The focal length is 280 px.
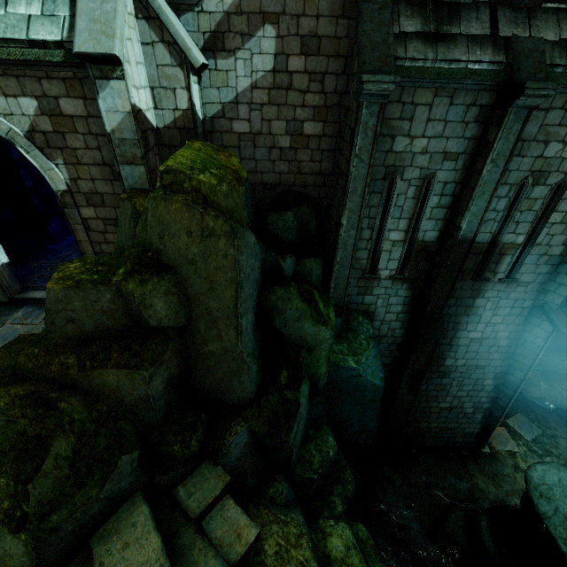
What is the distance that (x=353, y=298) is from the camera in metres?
9.34

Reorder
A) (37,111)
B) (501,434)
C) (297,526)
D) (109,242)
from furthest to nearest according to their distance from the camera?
(501,434)
(109,242)
(37,111)
(297,526)

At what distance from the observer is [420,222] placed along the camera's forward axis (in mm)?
7887

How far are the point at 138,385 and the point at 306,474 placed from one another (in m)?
4.48

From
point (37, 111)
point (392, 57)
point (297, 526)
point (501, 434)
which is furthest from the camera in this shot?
point (501, 434)

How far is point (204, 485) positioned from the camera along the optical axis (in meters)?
5.04

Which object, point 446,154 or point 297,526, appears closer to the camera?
point 297,526

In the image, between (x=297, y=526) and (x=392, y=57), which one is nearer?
(x=297, y=526)

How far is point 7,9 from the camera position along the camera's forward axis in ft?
17.1

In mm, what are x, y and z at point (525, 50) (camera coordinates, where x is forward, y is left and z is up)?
(5715, -4884, 4688)

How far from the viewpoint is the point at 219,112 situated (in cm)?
723

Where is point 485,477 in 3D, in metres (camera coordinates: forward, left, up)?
(12.05, -8.56, -8.26)

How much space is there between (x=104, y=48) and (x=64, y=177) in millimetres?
3180

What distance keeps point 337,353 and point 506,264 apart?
5.83 meters

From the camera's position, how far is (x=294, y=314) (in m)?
6.33

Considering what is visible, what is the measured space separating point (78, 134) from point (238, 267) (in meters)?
4.99

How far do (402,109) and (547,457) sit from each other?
53.7 ft

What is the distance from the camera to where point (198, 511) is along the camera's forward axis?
473cm

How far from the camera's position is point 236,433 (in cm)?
545

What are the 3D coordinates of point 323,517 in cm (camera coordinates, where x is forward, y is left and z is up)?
(606, -86, -501)

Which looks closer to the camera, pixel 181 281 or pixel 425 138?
pixel 181 281

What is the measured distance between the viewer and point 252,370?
5.62m

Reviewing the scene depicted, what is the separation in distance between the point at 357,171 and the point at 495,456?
1442cm
